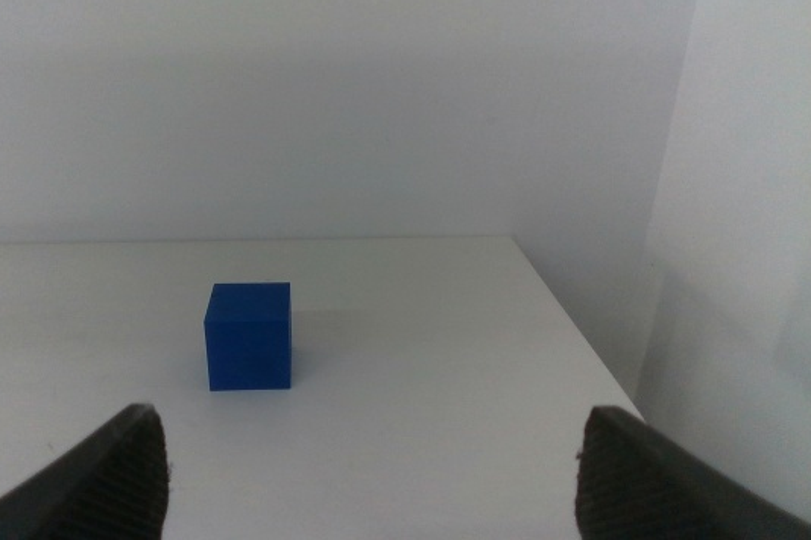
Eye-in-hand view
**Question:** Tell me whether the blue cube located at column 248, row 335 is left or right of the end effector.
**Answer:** For the blue cube located at column 248, row 335, it's left.

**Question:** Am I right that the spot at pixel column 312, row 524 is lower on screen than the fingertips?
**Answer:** Yes.

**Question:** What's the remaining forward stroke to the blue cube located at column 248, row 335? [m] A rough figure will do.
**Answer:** 0.27 m more.

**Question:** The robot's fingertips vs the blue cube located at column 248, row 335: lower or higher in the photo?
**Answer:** The robot's fingertips are lower in the photo.

